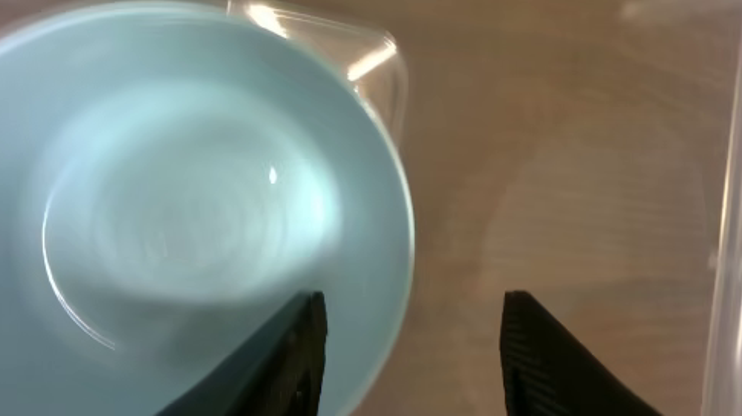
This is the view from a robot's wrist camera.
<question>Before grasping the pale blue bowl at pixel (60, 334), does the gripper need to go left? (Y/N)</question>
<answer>Y.</answer>
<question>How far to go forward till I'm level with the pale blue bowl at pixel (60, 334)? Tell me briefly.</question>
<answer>That'd be 1.1 in.</answer>
